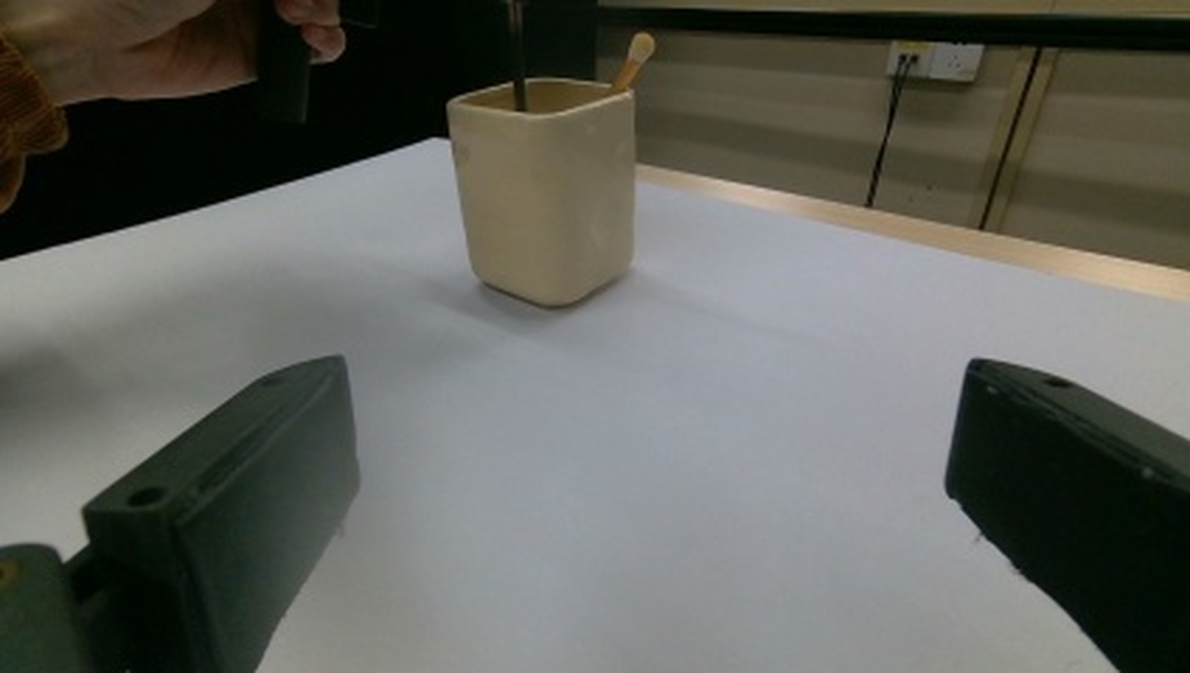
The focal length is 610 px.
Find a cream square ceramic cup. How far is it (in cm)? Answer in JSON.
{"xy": [548, 158], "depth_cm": 29.9}
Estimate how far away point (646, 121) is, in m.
1.683
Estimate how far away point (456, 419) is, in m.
0.273
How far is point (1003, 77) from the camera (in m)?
1.184
